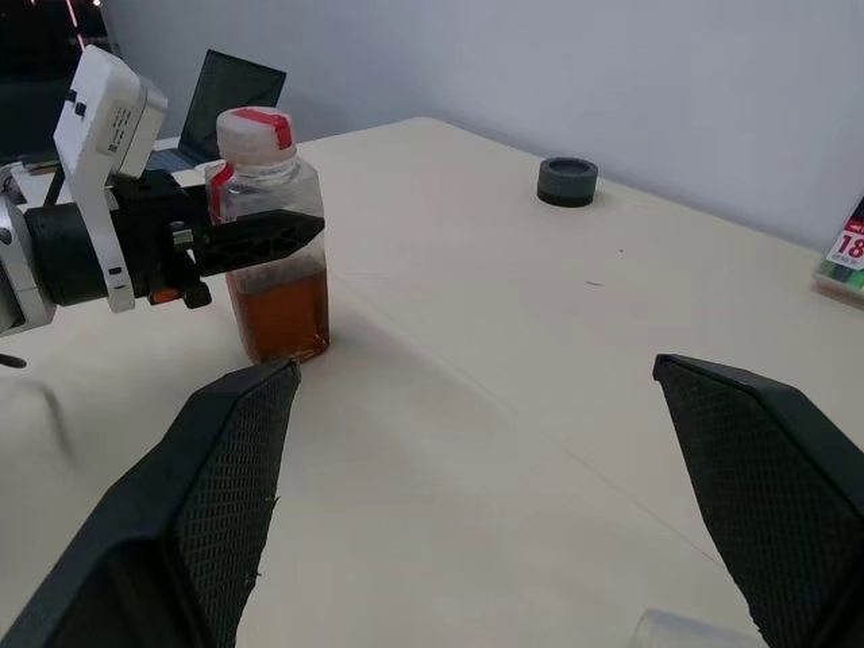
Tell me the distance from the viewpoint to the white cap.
Roughly 10.3 inches
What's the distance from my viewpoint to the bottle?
Roughly 12.4 inches
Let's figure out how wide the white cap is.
Roughly 1.5 inches
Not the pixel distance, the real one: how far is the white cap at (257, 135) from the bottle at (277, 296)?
Roughly 3.7 inches
